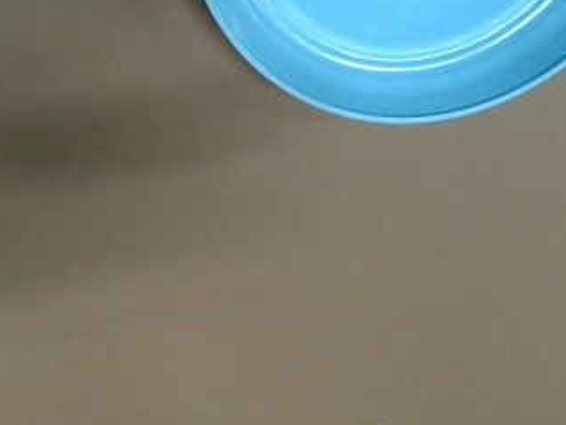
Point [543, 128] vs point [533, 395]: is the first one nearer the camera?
yes
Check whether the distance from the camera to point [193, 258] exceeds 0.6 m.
no
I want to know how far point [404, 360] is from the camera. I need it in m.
0.439
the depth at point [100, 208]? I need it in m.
0.360
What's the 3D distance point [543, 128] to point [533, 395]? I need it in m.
0.193
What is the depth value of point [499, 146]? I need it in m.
0.363
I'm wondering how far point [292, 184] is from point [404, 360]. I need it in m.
0.147
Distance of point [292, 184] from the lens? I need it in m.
0.363
